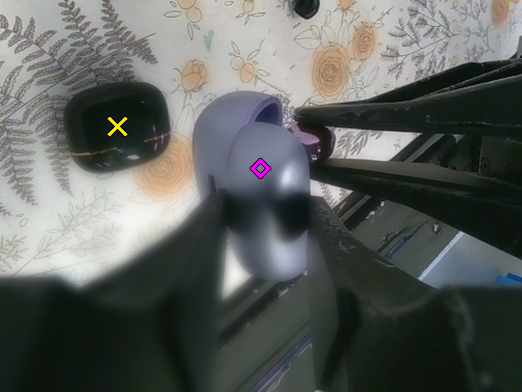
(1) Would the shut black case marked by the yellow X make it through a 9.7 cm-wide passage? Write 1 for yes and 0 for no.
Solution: 1
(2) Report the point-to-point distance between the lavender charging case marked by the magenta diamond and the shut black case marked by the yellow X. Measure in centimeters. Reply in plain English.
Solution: The straight-line distance between the lavender charging case marked by the magenta diamond and the shut black case marked by the yellow X is 11.9 cm.
